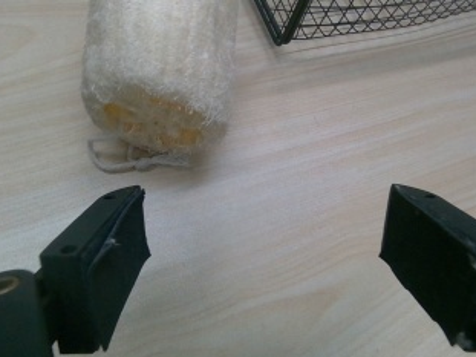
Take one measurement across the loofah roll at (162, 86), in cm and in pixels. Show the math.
Physical size ≈ 5.5 cm
Edges: (81, 86), (230, 86)
Apparent size = 230 - 81 = 149 px
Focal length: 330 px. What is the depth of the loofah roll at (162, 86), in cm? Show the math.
Distance from the camera = focal length · physical size / apparent size = 330 · 5.5 / 149 = 12.2 cm
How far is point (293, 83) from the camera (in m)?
0.197
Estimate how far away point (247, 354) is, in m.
0.141
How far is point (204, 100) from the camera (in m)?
0.121
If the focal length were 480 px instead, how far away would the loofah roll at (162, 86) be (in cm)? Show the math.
Distance from the camera = focal length · physical size / apparent size = 480 · 5.5 / 149 = 17.7 cm
